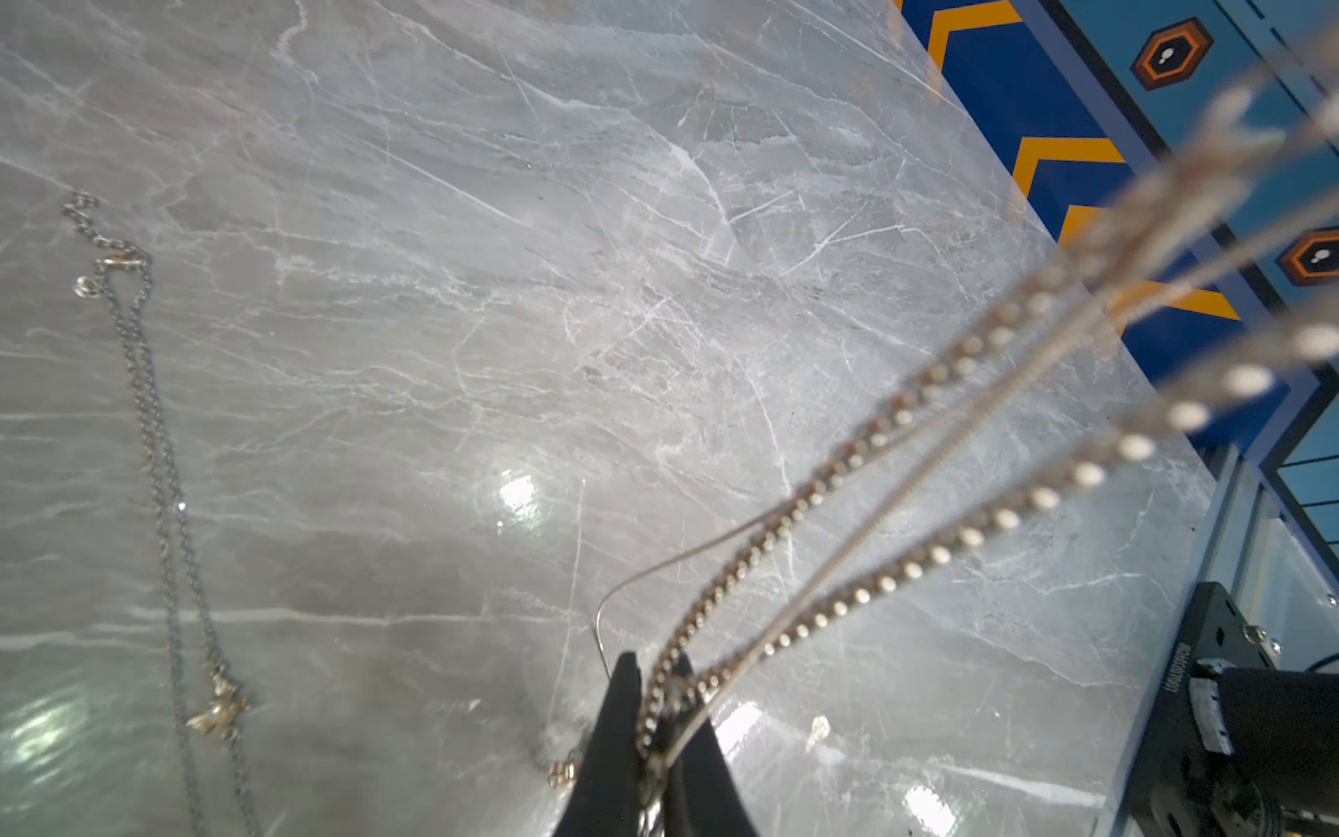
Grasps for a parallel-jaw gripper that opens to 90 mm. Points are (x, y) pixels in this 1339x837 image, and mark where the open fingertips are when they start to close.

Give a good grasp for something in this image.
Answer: [[807, 449], [845, 511]]

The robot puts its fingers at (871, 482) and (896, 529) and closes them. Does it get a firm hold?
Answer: Yes

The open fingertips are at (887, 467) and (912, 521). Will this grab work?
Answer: Yes

